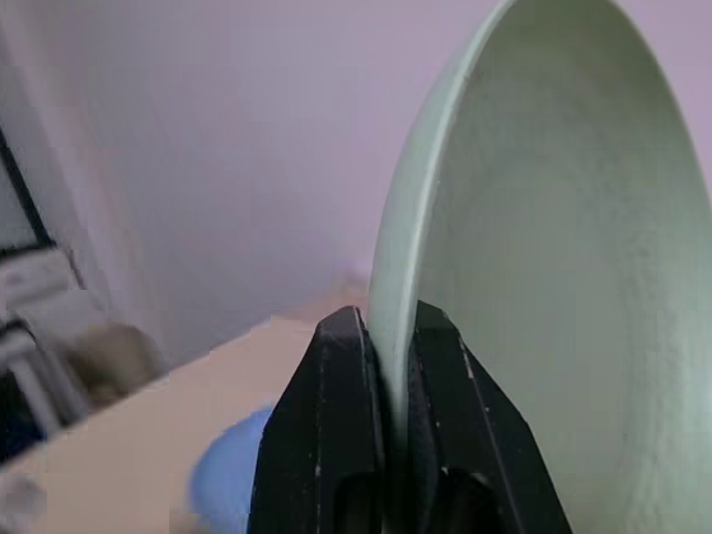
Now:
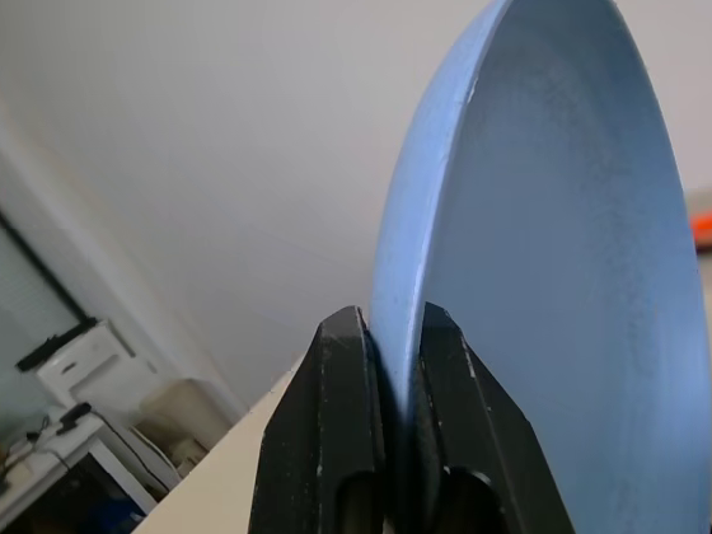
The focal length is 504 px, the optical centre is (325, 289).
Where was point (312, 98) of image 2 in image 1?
[326, 103]
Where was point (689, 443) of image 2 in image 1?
hidden
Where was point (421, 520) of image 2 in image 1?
on the gripper
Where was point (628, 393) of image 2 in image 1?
hidden
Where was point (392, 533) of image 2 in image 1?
on the gripper
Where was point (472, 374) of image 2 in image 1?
on the gripper
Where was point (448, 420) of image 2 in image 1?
on the gripper
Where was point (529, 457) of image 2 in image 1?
on the gripper
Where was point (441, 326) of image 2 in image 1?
on the gripper
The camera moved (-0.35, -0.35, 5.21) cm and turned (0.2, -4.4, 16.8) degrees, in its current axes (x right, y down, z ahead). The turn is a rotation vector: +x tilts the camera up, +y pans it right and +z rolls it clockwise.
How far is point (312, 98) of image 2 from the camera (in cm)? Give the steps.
In image 1: (326, 103)
Lens distortion: small
Without the rotation = (326, 103) rotated by (-0.2, 4.4, -16.8) degrees = (311, 107)
Disparity in y = 107 - 98 = 9 px, too small to triangulate
Estimated depth ≈ 79.6 cm
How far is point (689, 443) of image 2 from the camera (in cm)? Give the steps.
In image 1: hidden, so can't triangulate
Estimated depth ≈ 19.0 cm
